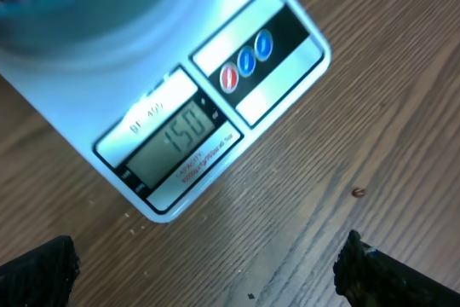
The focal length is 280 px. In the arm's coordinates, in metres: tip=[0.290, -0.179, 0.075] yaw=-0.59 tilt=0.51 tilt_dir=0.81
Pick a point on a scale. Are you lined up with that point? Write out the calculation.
Scale: at (161, 101)
Where the gripper would land: (199, 212)
Error right in the image ≈ -0.022 m
Error up in the image ≈ 0.066 m
Image right, in the arm's axes = (cos(yaw), sin(yaw)) = (cos(-0.59), sin(-0.59)) = (0.831, -0.556)
Image up, in the arm's axes = (-sin(yaw), cos(yaw)) = (0.556, 0.831)
Move = error right * image right + error up * image up = -0.022 * (0.831, -0.556) + 0.066 * (0.556, 0.831) = (0.018, 0.067) m
Goal = tip + move = (0.290, -0.179) + (0.018, 0.067) = (0.308, -0.112) m
Distance to move = sqrt(0.018^2 + 0.067^2) = 0.069 m
Lined up (within 0.02 m)? 0.069 >= 0.02, so no
